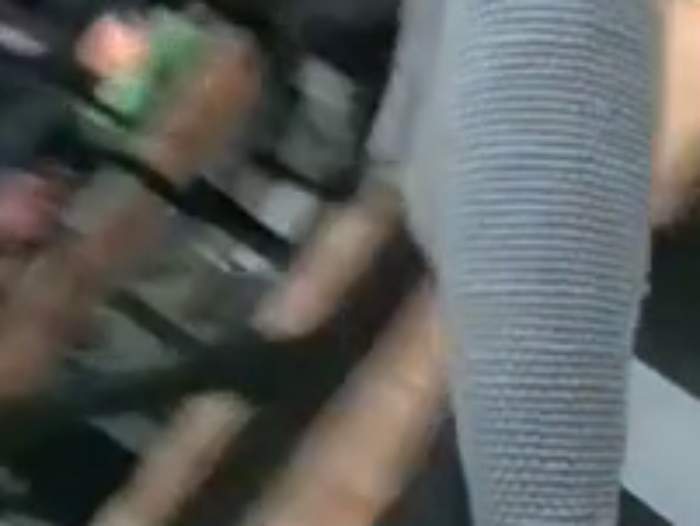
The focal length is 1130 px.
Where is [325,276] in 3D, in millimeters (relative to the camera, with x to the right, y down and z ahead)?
(-13, 8, 651)

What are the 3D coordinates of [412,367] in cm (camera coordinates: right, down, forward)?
(3.1, 5.1, 55.1)

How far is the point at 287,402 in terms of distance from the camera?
1.984 ft

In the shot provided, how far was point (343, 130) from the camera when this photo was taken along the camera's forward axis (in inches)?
16.95

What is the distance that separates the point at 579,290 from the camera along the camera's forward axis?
79 mm

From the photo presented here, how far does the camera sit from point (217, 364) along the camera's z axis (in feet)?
1.94

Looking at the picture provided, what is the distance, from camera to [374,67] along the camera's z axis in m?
0.41

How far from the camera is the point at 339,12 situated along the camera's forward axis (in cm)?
40.3

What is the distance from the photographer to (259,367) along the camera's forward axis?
1.949 feet

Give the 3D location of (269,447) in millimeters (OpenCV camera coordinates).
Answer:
(-42, 99, 606)

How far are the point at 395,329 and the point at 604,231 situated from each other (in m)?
0.52

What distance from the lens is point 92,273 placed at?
1.48 meters

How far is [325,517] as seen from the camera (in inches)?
20.84
